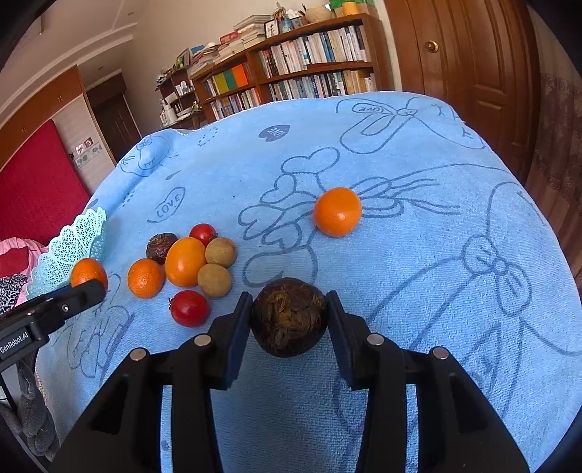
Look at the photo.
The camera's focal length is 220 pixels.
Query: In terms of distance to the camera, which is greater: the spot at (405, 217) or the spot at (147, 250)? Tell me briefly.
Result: The spot at (147, 250) is farther.
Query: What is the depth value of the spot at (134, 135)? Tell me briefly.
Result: I'd say 4.095 metres.
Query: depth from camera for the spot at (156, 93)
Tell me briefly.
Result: Roughly 2.531 metres from the viewpoint.
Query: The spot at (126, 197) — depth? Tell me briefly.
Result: 0.389 metres.
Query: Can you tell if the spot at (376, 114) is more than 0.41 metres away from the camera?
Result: Nope.
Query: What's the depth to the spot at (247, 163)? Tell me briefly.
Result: I'd say 0.318 metres.
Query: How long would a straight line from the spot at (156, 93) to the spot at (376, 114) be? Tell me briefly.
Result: ~3.816 metres
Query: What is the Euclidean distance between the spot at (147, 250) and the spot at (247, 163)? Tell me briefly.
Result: Straight line: 0.189 metres.
